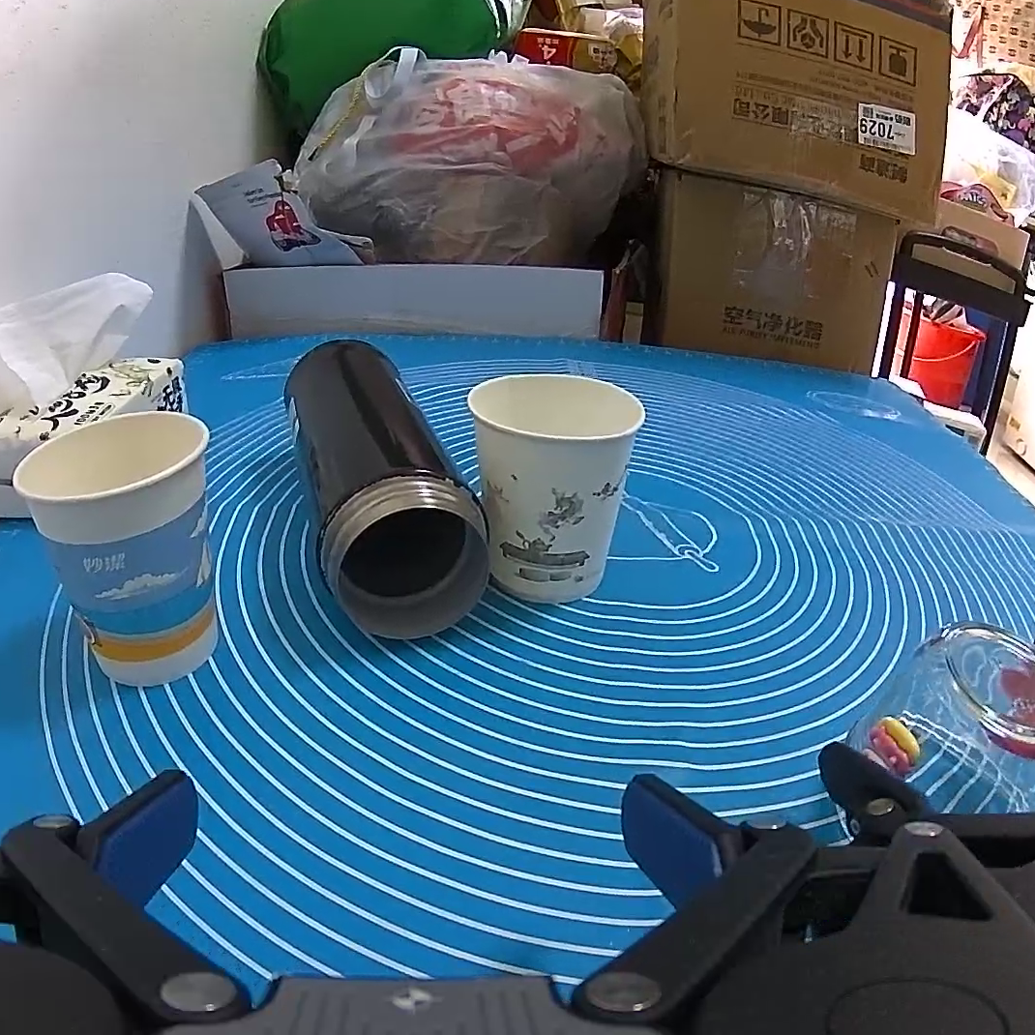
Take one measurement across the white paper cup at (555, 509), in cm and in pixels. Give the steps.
Actual size ≈ 10.0 cm
Opposite edges: (555, 374), (555, 604)
Apparent size = 604 − 374 = 230 px
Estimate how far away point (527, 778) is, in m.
0.226
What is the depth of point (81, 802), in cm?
21.7
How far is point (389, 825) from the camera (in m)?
0.213
